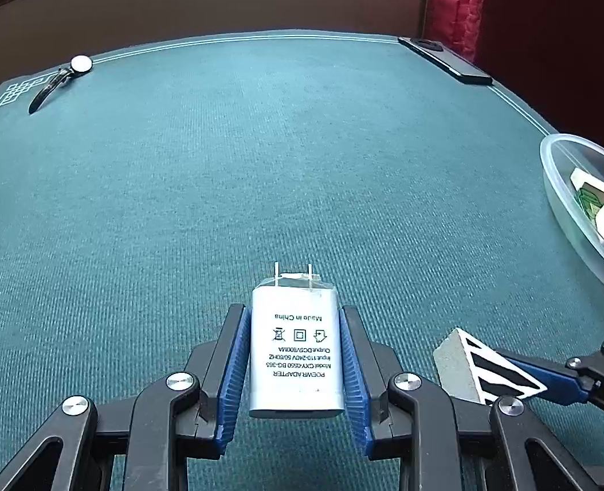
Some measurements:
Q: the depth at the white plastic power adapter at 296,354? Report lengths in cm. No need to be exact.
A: Roughly 10 cm.
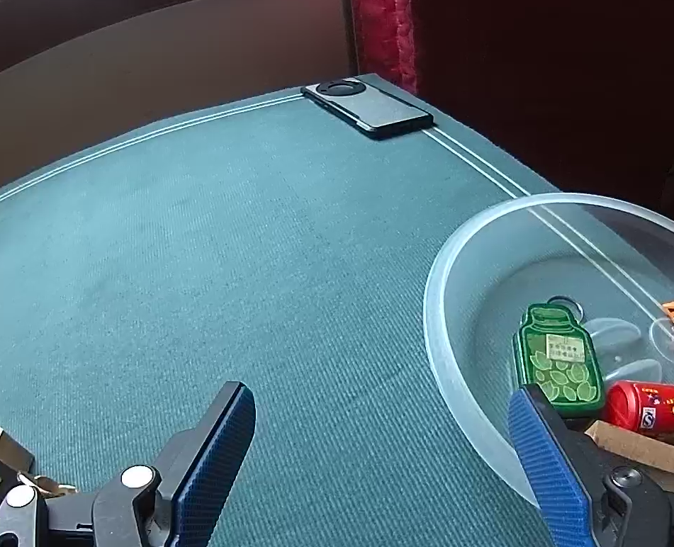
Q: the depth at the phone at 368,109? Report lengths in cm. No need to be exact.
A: Roughly 42 cm.
